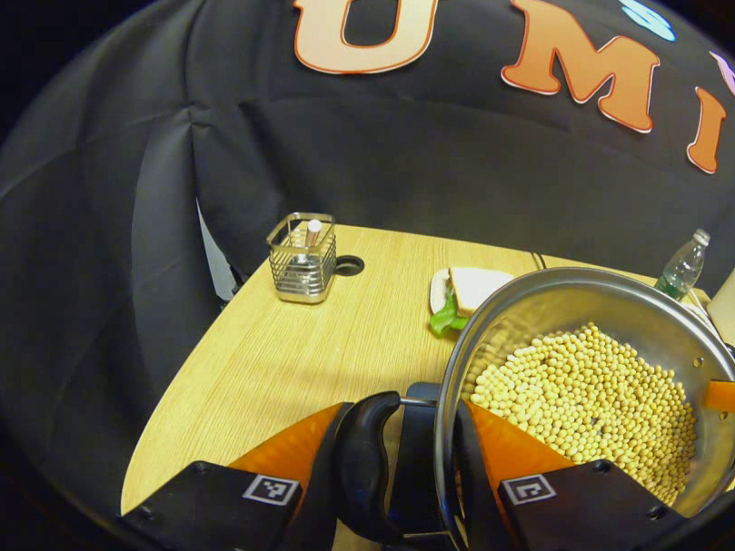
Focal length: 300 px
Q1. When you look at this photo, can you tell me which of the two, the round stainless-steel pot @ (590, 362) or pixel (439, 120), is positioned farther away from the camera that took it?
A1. Pixel (439, 120).

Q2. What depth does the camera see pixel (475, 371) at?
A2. 163 mm.

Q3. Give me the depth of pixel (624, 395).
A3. 138 mm.

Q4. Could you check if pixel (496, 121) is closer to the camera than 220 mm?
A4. No.

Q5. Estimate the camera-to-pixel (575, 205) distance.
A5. 474 mm.

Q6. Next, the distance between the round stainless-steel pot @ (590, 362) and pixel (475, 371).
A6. 109 mm.

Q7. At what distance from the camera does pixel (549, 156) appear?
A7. 419 mm.

